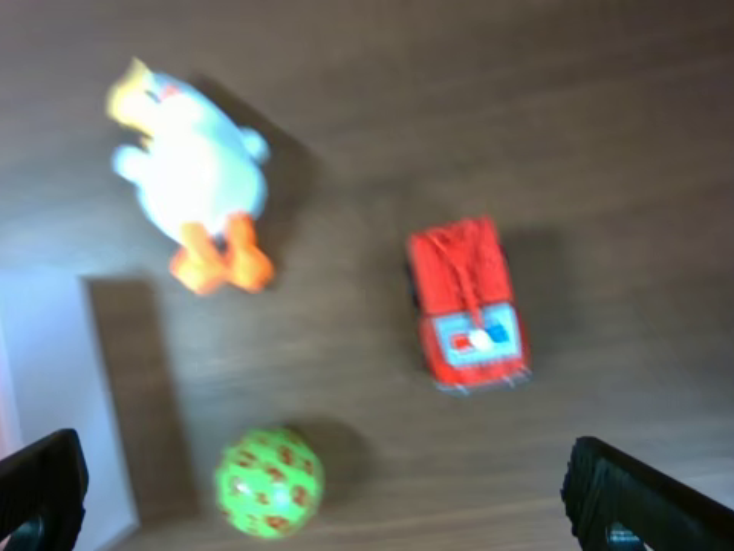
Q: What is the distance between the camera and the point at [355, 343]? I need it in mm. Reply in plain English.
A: From where the picture was taken, the point at [355, 343] is about 343 mm away.
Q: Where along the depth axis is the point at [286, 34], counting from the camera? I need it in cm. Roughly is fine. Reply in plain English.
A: The range from the camera to the point at [286, 34] is 36 cm.
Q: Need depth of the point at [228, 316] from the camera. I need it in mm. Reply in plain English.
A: The camera sees the point at [228, 316] at a depth of 355 mm.
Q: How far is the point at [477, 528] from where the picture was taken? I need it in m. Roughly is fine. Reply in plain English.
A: Seen from the camera, the point at [477, 528] lies at a depth of 0.33 m.
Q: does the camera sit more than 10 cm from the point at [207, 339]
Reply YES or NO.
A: YES
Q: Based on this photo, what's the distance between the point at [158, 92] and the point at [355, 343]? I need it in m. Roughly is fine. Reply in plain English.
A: The distance separating the point at [158, 92] and the point at [355, 343] is roughly 0.22 m.
